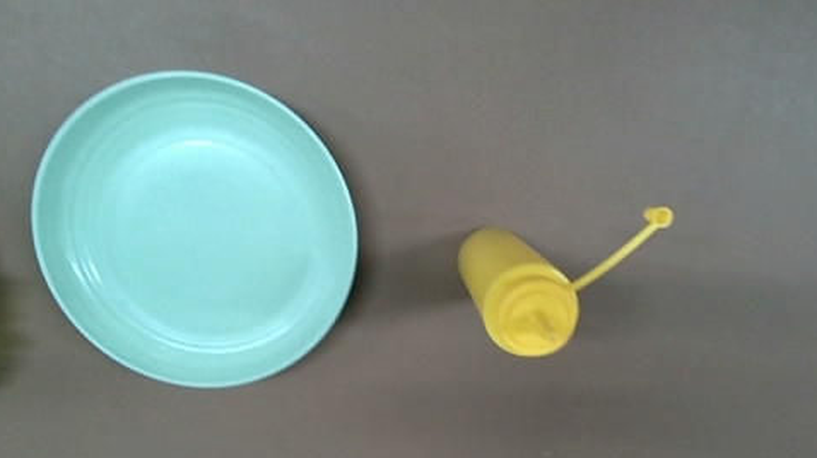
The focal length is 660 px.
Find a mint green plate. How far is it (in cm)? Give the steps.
Pixel: (195, 228)
Opposite edges: (31, 229), (358, 229)
Size in the image = 358 - 31 = 327 px
Real size ~ 19.9 cm
Distance from the camera = focal length * real size / size in the image = 660 * 19.9 / 327 = 40.2 cm
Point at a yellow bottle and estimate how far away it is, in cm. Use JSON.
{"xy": [520, 289], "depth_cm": 31.5}
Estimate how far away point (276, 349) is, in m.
0.448
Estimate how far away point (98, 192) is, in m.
0.418
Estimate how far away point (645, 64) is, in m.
0.432
